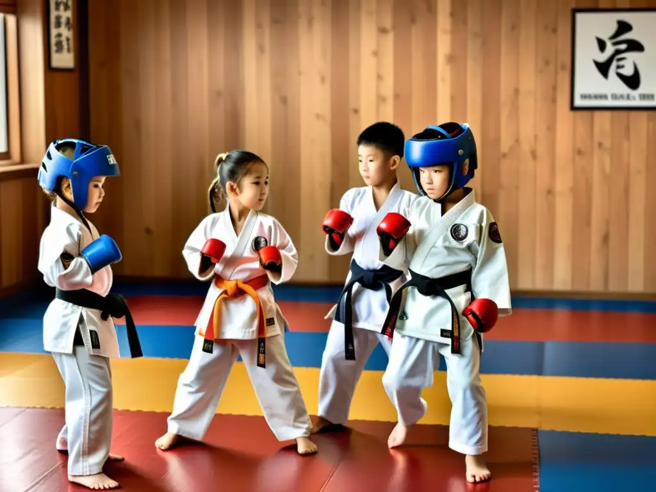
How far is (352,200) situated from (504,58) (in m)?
3.41

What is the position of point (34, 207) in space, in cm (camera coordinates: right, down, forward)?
(-217, -28, 689)

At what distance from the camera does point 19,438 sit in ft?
12.3

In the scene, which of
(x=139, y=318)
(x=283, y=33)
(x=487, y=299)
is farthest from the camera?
(x=283, y=33)

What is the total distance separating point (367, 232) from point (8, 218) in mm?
3588

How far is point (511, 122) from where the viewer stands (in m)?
6.97

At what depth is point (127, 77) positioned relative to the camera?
739cm

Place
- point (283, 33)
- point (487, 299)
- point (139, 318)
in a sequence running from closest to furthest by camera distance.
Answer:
point (487, 299), point (139, 318), point (283, 33)

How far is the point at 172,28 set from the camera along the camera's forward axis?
730 centimetres

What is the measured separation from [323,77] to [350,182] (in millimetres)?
828

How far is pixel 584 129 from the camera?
6.90m

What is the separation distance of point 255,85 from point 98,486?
4.54 meters

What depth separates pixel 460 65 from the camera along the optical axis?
22.9 ft

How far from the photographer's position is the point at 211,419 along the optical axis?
3.91m

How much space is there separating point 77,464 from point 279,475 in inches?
28.2

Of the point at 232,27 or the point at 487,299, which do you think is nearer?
the point at 487,299

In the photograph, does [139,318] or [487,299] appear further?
[139,318]

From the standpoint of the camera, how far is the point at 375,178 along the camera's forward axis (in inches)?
152

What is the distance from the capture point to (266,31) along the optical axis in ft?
23.6

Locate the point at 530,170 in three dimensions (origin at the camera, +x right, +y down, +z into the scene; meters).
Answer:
(1.51, -0.57, 6.98)

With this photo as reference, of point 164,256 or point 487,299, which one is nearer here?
point 487,299

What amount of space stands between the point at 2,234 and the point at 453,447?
4.15 meters

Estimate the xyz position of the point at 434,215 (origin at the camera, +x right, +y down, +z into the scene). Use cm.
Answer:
(40, -11, 350)
